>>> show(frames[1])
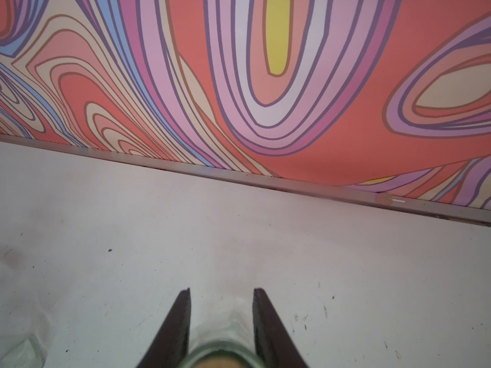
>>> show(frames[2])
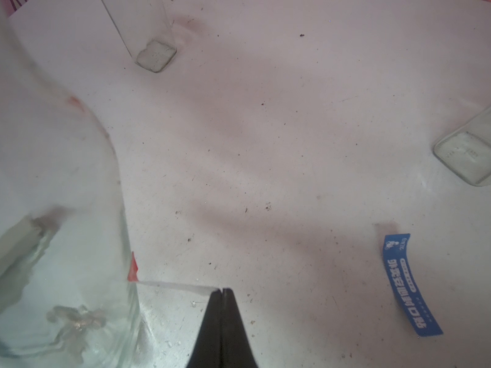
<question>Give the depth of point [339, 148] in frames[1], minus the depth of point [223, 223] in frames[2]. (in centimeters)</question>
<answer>12.8</answer>
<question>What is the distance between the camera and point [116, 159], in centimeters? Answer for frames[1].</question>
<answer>41.2</answer>
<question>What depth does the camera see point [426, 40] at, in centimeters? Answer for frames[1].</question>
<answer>22.3</answer>
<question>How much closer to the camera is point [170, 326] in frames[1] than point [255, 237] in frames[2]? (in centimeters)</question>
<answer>14.4</answer>
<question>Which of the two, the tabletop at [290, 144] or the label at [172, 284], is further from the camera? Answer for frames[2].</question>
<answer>tabletop</answer>
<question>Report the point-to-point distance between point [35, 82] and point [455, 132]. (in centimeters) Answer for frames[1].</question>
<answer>63.4</answer>
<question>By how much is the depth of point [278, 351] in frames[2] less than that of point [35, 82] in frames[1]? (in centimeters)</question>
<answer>13.1</answer>
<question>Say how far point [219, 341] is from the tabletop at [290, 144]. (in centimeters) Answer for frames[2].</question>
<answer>21.6</answer>
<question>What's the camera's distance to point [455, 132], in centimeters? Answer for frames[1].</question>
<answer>29.7</answer>
